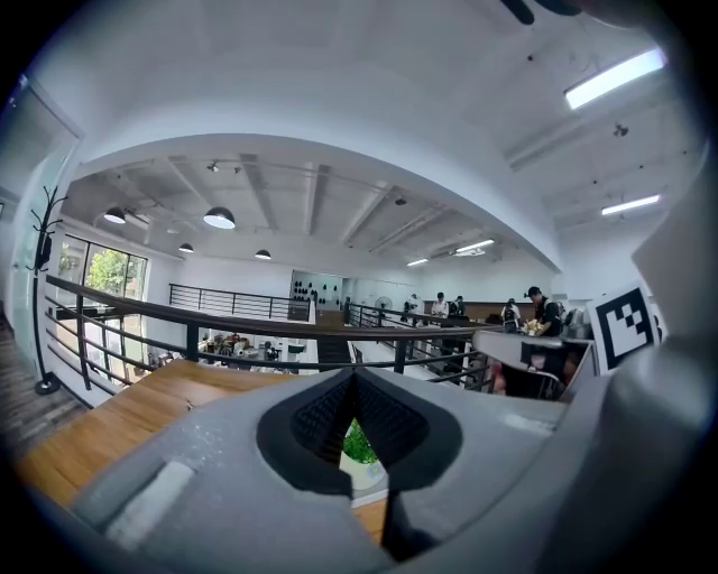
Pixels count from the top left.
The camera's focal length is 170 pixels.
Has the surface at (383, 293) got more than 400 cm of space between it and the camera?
Yes.

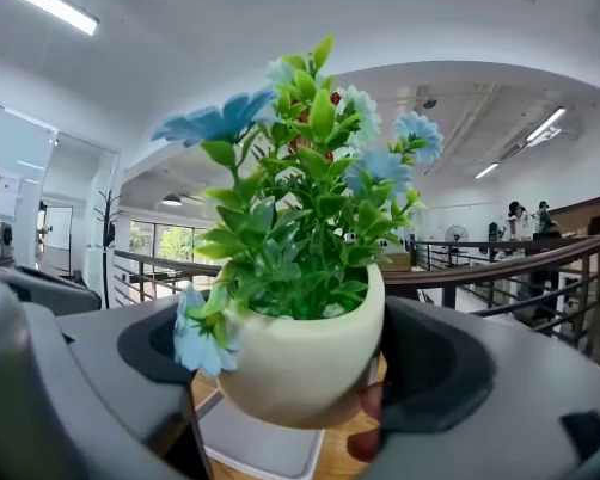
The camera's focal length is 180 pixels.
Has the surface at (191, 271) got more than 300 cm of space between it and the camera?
No.

